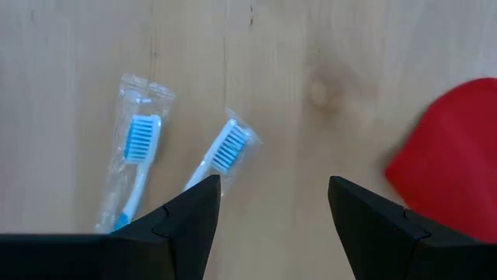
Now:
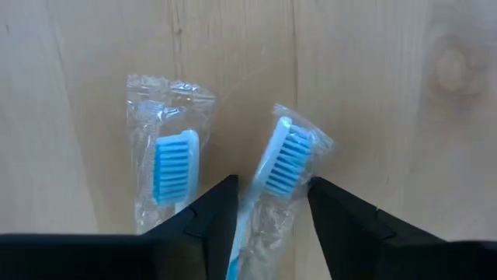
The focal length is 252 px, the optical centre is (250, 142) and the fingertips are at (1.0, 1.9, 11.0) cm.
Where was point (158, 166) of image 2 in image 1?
[130, 134]
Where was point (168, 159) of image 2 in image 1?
[138, 131]
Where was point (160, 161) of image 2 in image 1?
[133, 131]
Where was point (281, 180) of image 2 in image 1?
[224, 159]
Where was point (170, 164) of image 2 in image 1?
[139, 134]
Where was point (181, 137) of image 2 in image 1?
[149, 118]
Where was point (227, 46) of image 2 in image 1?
[185, 65]
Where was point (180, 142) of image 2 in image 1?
[148, 121]
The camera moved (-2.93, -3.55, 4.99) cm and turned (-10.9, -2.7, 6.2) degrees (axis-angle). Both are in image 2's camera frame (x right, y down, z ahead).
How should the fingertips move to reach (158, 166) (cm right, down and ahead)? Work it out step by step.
In image 1: (130, 134)
Lens distortion: small
Corrected for the turn = (130, 134) rotated by (10.9, 2.7, -6.2) degrees = (139, 98)
Parallax in y = 98 - 166 = -68 px
Pixels from centre = 98 - 142 = -44 px
Depth = (focal length * move down - pixels from centre * move ahead) / parallax = (252 * (-3.55) - (-44) * 4.99) / (-68) = (-894.6 - (-219.56)) / (-68) = -675.04 / (-68) = 9.9 cm
Right of the camera = (x - centre x) * depth / focal length = (158 - 250) * 9.9 / 252 = -3.6 cm
Down from the camera = (y - centre y) * depth / focal length = (166 - 142) * 9.9 / 252 = 0.9 cm
Offset = (right, down, depth) - fingertips = (-3.6, 0.9, 9.9) - (1.0, 1.9, 11.0) = (-4.6, -1.0, -1.1) cm
Between the fingers? maybe
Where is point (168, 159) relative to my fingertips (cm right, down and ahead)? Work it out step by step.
In image 1: (138, 131)
Lens distortion: small
Corrected for the turn = (138, 131) rotated by (10.9, 2.7, -6.2) degrees = (147, 95)
Parallax in y = 95 - 159 = -64 px
Pixels from centre = 95 - 142 = -47 px
Depth = (focal length * move down - pixels from centre * move ahead) / parallax = (252 * (-3.55) - (-47) * 4.99) / (-64) = (-894.6 - (-234.53)) / (-64) = -660.07 / (-64) = 10.3 cm
Right of the camera = (x - centre x) * depth / focal length = (168 - 250) * 10.3 / 252 = -3.4 cm
Down from the camera = (y - centre y) * depth / focal length = (159 - 142) * 10.3 / 252 = 0.7 cm
Offset = (right, down, depth) - fingertips = (-3.4, 0.7, 10.3) - (1.0, 1.9, 11.0) = (-4.4, -1.2, -0.7) cm
Between the fingers? maybe
